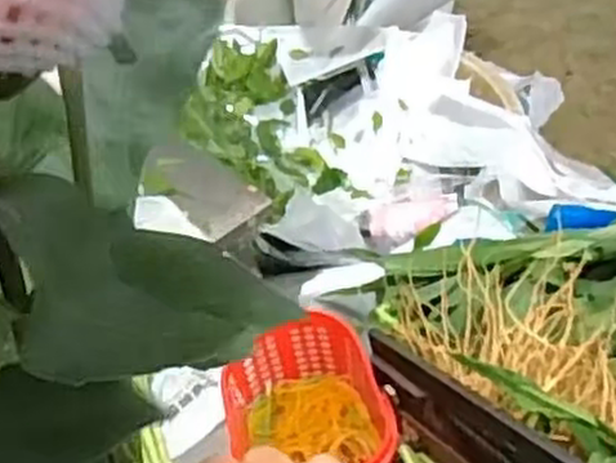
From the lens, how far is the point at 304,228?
132.0 centimetres

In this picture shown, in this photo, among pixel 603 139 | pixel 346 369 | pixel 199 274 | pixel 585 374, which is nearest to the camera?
pixel 199 274

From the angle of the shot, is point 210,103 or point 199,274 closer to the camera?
point 199,274

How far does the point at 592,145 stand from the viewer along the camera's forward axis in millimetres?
2105

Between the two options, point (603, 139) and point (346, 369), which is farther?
point (603, 139)

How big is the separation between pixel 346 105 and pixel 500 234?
0.50 m

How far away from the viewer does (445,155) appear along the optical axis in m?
1.54

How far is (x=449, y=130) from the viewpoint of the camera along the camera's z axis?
154.3 centimetres

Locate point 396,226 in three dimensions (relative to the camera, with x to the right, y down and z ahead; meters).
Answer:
(0.144, -0.010, 1.451)

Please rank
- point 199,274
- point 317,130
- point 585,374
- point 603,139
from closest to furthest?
point 199,274
point 585,374
point 317,130
point 603,139

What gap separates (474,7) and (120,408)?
260.5 cm

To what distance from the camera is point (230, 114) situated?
5.372 feet

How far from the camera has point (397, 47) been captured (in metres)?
1.65

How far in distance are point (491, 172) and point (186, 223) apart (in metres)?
0.50

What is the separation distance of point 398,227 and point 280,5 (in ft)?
2.92

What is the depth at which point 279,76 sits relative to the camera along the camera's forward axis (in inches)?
66.27

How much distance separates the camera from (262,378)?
87.2 cm

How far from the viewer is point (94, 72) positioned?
386 mm

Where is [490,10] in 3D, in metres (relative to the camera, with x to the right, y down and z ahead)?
(0.554, -0.671, 2.642)

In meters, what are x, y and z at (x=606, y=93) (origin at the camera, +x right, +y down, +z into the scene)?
(0.766, -0.354, 2.231)

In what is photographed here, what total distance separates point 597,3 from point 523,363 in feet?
6.66

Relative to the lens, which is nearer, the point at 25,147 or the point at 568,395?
the point at 25,147

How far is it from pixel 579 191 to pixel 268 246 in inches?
18.02
